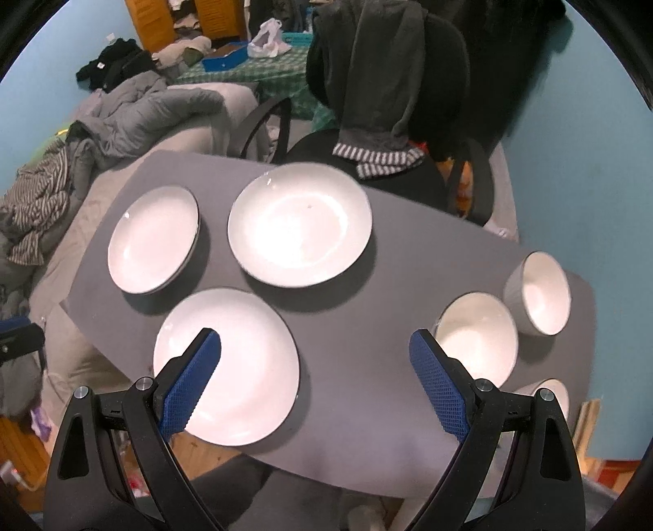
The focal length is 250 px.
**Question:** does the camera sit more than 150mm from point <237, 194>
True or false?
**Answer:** true

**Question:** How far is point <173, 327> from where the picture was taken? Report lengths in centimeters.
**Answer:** about 24.8cm

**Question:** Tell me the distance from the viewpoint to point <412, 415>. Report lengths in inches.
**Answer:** about 9.1in

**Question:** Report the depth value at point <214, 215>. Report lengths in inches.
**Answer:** about 13.3in

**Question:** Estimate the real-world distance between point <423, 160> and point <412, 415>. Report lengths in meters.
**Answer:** about 0.650m

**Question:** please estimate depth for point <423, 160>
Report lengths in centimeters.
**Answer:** about 63.6cm

